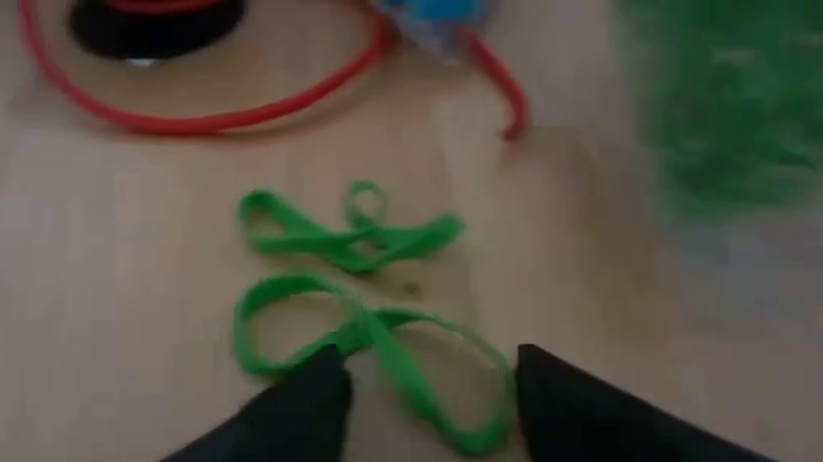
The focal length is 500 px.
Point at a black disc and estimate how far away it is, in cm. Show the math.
Position in the image: (120, 36)
Edges: (71, 29), (232, 29)
Apparent size = 232 - 71 = 161 px
Physical size ≈ 5.9 cm
Distance = focal length * physical size / apparent size = 500 * 5.9 / 161 = 18.3 cm
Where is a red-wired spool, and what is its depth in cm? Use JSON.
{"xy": [217, 123], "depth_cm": 14.8}
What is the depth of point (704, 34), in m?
0.179
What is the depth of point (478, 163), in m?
0.143
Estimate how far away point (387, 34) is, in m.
0.172
